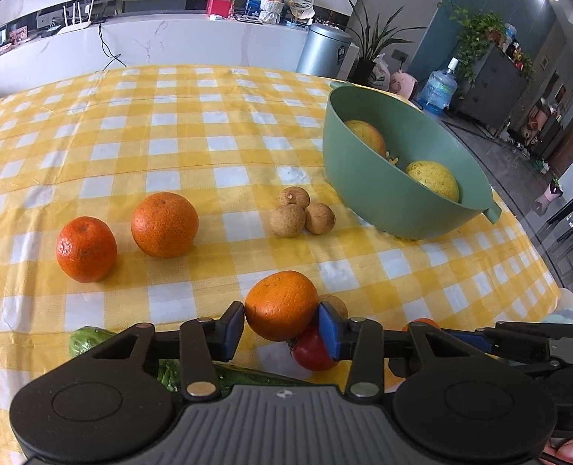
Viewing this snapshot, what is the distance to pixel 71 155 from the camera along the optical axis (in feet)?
0.71

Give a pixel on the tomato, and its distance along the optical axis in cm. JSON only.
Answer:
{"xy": [312, 353], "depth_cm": 14.3}

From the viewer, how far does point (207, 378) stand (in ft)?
0.21

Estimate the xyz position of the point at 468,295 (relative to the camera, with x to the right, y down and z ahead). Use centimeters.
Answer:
(19.3, 6.5, 24.3)

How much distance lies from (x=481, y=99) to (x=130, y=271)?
3222 mm

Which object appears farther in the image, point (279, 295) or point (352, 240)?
point (352, 240)

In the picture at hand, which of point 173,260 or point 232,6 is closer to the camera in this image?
point 173,260

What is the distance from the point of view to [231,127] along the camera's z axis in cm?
30.4

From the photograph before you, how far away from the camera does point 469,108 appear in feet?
7.21

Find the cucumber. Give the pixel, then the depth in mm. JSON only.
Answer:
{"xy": [93, 338], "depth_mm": 110}

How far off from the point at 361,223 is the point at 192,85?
313mm

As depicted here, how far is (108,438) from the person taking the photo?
3.5 cm

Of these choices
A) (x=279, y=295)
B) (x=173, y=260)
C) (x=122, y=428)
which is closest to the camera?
(x=122, y=428)

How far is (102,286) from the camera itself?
0.513 ft

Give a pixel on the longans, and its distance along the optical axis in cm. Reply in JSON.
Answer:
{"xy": [287, 221], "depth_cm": 21.2}

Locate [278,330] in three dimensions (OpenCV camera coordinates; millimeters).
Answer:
(-4, 50, 136)

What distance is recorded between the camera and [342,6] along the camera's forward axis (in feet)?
4.83

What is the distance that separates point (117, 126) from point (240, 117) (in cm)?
15.1

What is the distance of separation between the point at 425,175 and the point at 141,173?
28.0 cm

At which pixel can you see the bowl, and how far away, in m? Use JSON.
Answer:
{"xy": [376, 187], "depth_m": 0.208}

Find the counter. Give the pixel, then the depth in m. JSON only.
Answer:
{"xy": [216, 149], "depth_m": 0.272}

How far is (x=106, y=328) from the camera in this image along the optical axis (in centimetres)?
14.1
